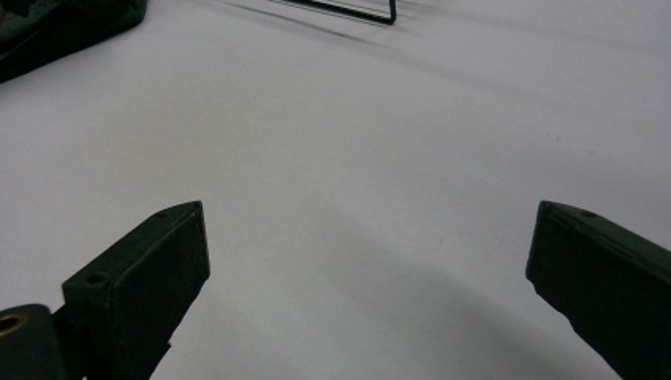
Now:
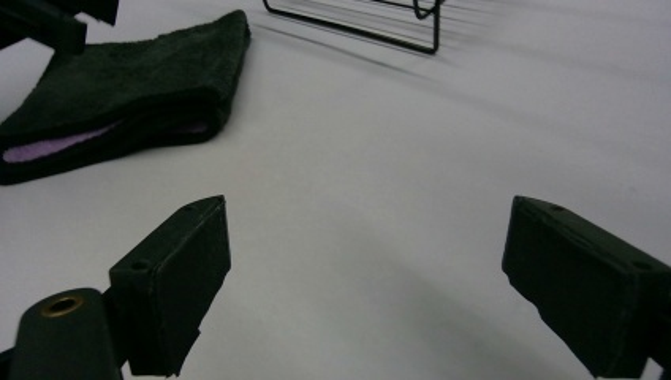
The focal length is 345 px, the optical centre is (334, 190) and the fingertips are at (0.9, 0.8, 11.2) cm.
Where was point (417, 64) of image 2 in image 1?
[375, 33]
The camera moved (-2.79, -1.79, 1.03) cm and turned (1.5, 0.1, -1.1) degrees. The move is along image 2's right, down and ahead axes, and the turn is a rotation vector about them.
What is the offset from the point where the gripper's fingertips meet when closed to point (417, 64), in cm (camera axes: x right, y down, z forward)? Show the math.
Match in image 1: (375, 33)
Lens distortion: small
With the camera's turn undone = (375, 33) rotated by (-1.5, -0.1, 1.1) degrees = (377, 45)
Shift in x = 377 - 417 = -40 px
Pixels from centre = 377 - 334 = 43 px
Depth = (focal length * move right - pixels from centre * move ahead) / shift = (345 * (-2.79) - 43 * 1.03) / (-40) = (-962.55 - 44.29) / (-40) = -1006.84 / (-40) = 25.2 cm
Right of the camera = (x - centre x) * depth / focal length = (417 - 334) * 25.2 / 345 = 6.1 cm
Down from the camera = (y - centre y) * depth / focal length = (64 - 190) * 25.2 / 345 = -9.2 cm
Offset = (right, down, depth) - fingertips = (6.1, -9.2, 25.2) - (0.9, 0.8, 11.2) = (5.2, -10.0, 14.0) cm
Is that point where the fingertips would close? no
